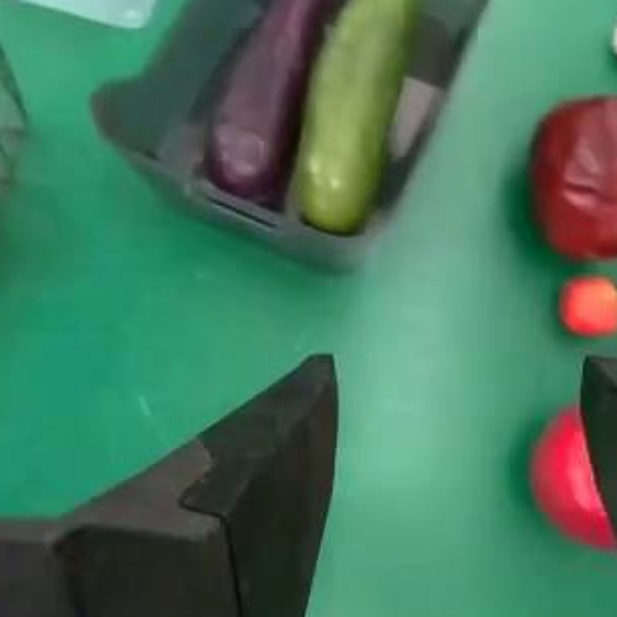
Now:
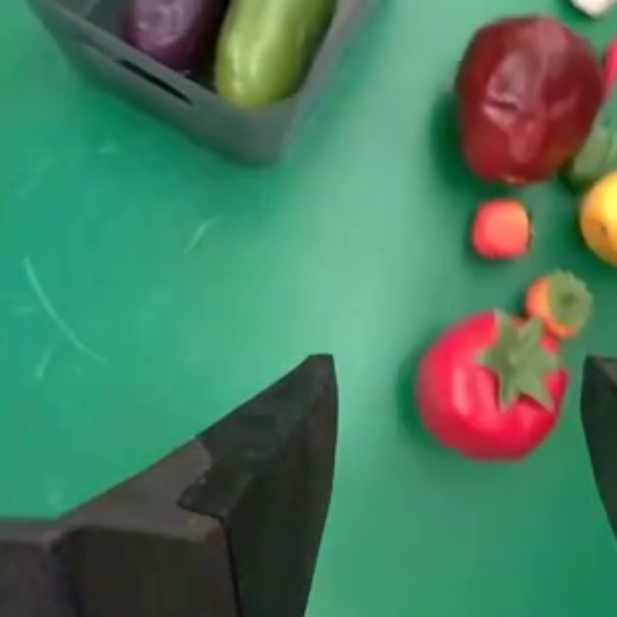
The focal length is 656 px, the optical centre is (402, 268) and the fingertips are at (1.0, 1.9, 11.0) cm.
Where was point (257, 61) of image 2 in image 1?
[338, 175]
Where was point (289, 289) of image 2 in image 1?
[389, 389]
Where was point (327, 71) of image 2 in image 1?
[408, 178]
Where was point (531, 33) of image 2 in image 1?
[602, 114]
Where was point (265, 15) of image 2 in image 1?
[339, 131]
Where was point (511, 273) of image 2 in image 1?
[604, 347]
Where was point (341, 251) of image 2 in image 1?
[434, 344]
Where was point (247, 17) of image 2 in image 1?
[323, 135]
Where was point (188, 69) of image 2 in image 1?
[268, 194]
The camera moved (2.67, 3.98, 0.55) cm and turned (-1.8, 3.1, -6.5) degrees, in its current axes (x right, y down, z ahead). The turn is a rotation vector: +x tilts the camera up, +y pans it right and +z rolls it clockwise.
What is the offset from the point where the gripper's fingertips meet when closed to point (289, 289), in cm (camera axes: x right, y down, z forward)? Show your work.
Same point in image 1: (389, 389)
Lens distortion: small
With the camera's turn undone = (389, 389) rotated by (1.8, -3.1, 6.5) degrees = (341, 364)
Shift in y = 364 − 289 = 75 px
Pixels from centre = 364 − 268 = 96 px
Depth = (focal length × move down − pixels from centre × move ahead) / shift = (656 × 3.98 − 96 × 0.55) / 75 = (2610.88 − 52.8) / 75 = 2558.08 / 75 = 34.1 cm
Right of the camera = (x − centre x) × depth / focal length = (289 − 402) × 34.1 / 656 = -5.9 cm
Down from the camera = (y − centre y) × depth / focal length = (289 − 268) × 34.1 / 656 = 1.1 cm
Offset = (right, down, depth) − fingertips = (-5.9, 1.1, 34.1) − (1.0, 1.9, 11.0) = (-6.9, -0.8, 23.1) cm
Would closing now pinch that exact spot? no
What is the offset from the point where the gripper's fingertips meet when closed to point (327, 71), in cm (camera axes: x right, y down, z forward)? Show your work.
Same point in image 1: (408, 178)
Lens distortion: small
With the camera's turn undone = (408, 178) rotated by (1.8, -3.1, 6.5) degrees = (384, 156)
Shift in y = 156 − 71 = 85 px
Pixels from centre = 156 − 268 = -112 px
Depth = (focal length × move down − pixels from centre × move ahead) / shift = (656 × 3.98 − (-112) × 0.55) / 85 = (2610.88 − (-61.6)) / 85 = 2672.48 / 85 = 31.4 cm
Right of the camera = (x − centre x) × depth / focal length = (327 − 402) × 31.4 / 656 = -3.6 cm
Down from the camera = (y − centre y) × depth / focal length = (71 − 268) × 31.4 / 656 = -9.4 cm
Offset = (right, down, depth) − fingertips = (-3.6, -9.4, 31.4) − (1.0, 1.9, 11.0) = (-4.6, -11.3, 20.4) cm
Would closing now pinch that exact spot? no
